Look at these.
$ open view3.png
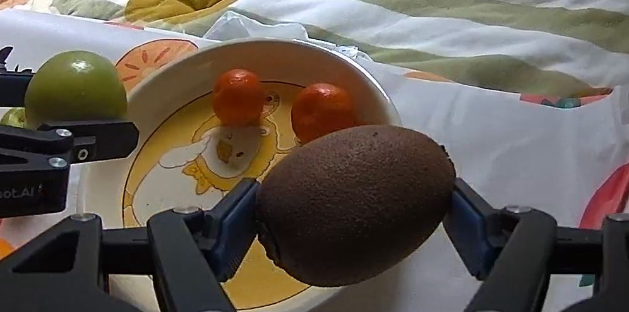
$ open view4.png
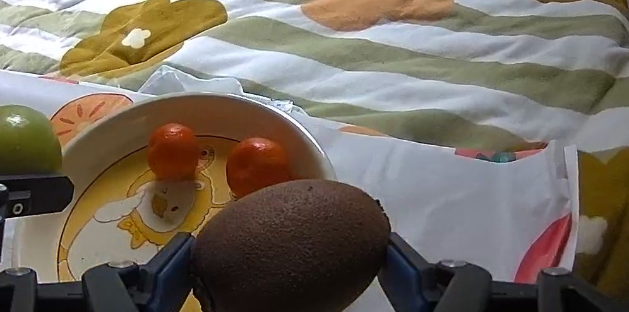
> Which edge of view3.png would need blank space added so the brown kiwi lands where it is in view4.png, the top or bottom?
top
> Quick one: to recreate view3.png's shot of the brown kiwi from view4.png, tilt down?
yes
